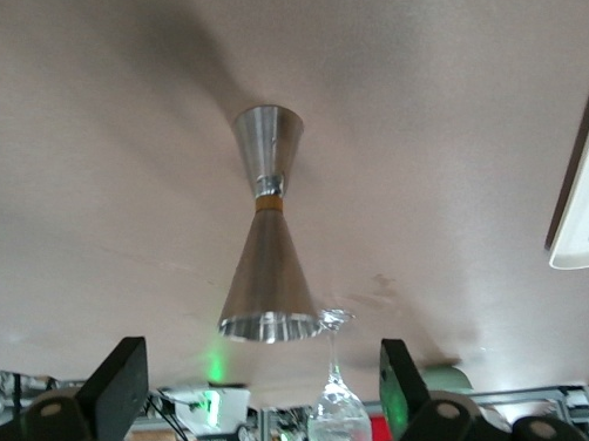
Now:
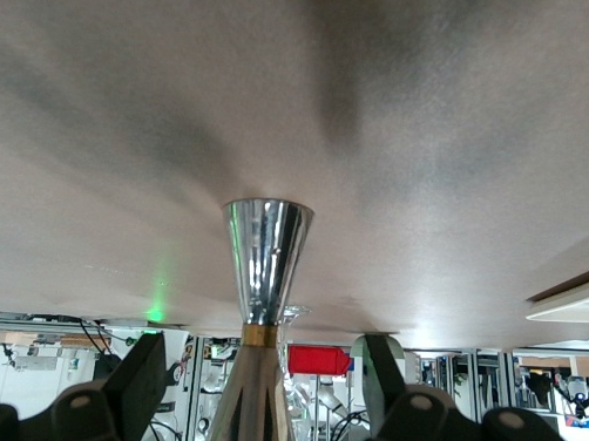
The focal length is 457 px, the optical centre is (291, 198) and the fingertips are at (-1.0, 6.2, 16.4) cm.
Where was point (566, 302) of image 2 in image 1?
[568, 231]
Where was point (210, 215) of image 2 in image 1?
[225, 142]
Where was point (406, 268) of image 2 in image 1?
[420, 203]
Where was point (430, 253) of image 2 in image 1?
[438, 176]
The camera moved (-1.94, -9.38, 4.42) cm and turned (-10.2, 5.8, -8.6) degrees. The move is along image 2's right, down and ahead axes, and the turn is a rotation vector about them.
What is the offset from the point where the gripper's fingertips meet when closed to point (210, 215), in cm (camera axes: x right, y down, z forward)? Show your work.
In image 1: (225, 142)
Lens distortion: small
Without the rotation = (225, 142) rotated by (10.2, -5.8, 8.6) degrees = (189, 41)
Shift in y = 41 - 215 = -174 px
Pixels from centre = 41 - 198 = -157 px
Depth = (focal length * move down - pixels from centre * move ahead) / shift = (457 * (-9.38) - (-157) * 4.42) / (-174) = (-4286.66 - (-693.94)) / (-174) = -3592.72 / (-174) = 20.6 cm
Right of the camera = (x - centre x) * depth / focal length = (210 - 291) * 20.6 / 457 = -3.7 cm
Down from the camera = (y - centre y) * depth / focal length = (215 - 198) * 20.6 / 457 = 0.8 cm
Offset = (right, down, depth) - fingertips = (-3.7, 0.8, 20.6) - (-1.0, 6.2, 16.4) = (-2.7, -5.4, 4.2) cm
Is that point where the fingertips would close? no
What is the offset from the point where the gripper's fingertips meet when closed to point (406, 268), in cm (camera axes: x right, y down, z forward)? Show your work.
In image 1: (420, 203)
Lens distortion: small
Without the rotation = (420, 203) rotated by (10.2, -5.8, 8.6) degrees = (376, 138)
Shift in y = 138 - 268 = -130 px
Pixels from centre = 138 - 198 = -60 px
Depth = (focal length * move down - pixels from centre * move ahead) / shift = (457 * (-9.38) - (-60) * 4.42) / (-130) = (-4286.66 - (-265.2)) / (-130) = -4021.46 / (-130) = 30.9 cm
Right of the camera = (x - centre x) * depth / focal length = (406 - 291) * 30.9 / 457 = 7.8 cm
Down from the camera = (y - centre y) * depth / focal length = (268 - 198) * 30.9 / 457 = 4.7 cm
Offset = (right, down, depth) - fingertips = (7.8, 4.7, 30.9) - (-1.0, 6.2, 16.4) = (8.8, -1.5, 14.5) cm
Is that point where the fingertips would close? no
